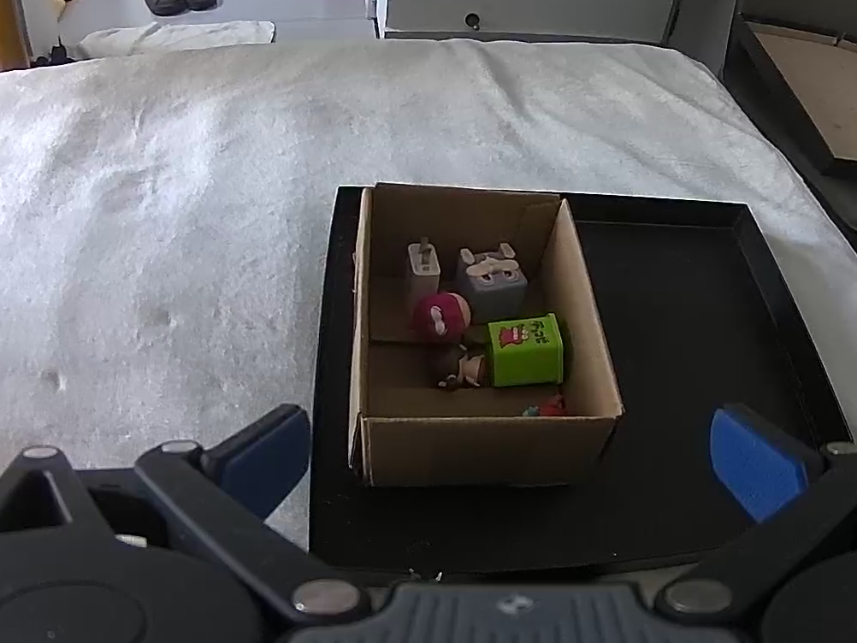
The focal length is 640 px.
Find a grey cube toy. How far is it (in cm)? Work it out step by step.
Location: (494, 285)
Endpoints: (456, 289), (525, 277)
Span in pixels = √((525 - 456)² + (289 - 277)²) = 70 px
Actual span ≈ 5.0 cm
Distance from the camera = focal length × actual span / span in pixels = 640 × 5.0 / 70 = 45.7 cm
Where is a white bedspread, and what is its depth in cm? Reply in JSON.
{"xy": [81, 257], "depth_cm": 45.3}
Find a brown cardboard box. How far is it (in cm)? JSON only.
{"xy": [414, 431], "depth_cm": 30.9}
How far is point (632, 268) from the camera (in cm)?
54.4
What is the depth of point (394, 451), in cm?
31.9
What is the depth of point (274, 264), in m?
0.484
